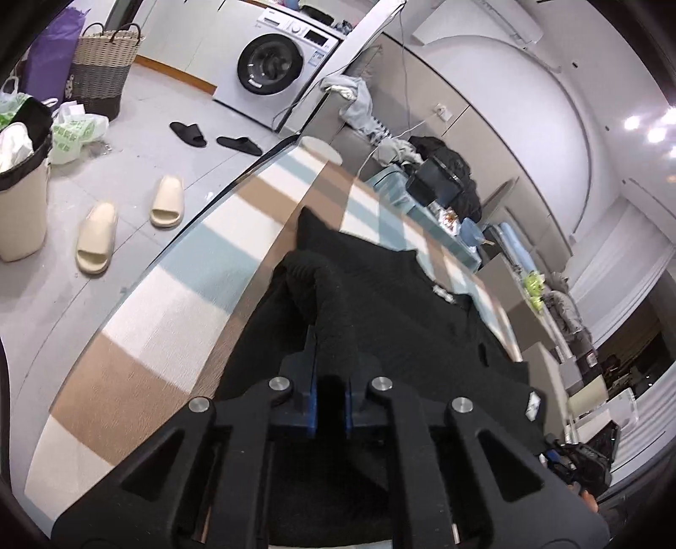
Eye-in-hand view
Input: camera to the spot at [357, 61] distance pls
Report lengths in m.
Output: 1.70 m
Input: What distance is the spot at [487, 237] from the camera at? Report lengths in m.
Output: 2.66 m
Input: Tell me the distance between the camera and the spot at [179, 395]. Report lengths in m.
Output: 0.13 m
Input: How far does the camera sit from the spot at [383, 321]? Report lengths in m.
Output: 0.25 m
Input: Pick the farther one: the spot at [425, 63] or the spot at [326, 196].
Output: the spot at [425, 63]
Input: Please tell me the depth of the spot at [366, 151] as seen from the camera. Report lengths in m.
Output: 1.79 m
